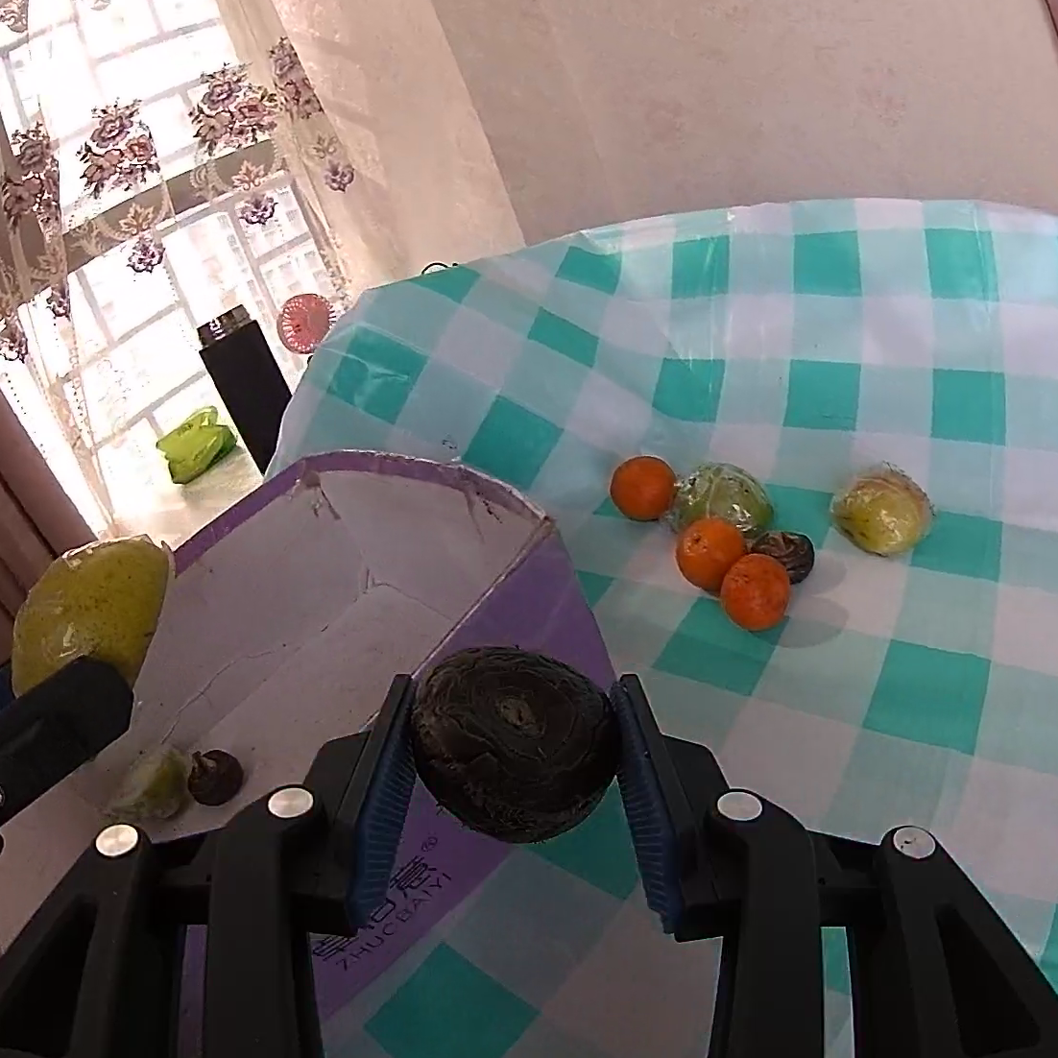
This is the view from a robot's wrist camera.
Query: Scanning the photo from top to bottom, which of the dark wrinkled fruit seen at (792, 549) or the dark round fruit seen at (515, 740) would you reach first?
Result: The dark wrinkled fruit.
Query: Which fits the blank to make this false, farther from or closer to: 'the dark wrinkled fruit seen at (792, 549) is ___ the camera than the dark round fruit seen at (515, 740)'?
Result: Closer to.
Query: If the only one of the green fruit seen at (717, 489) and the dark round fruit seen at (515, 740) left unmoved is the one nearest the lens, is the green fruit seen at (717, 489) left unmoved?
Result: No.
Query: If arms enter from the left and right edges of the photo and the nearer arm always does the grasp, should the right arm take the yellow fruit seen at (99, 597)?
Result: No.
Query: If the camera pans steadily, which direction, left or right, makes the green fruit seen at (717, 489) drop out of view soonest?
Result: Left.
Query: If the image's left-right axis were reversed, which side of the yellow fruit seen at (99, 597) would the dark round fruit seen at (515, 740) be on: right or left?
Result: Left.
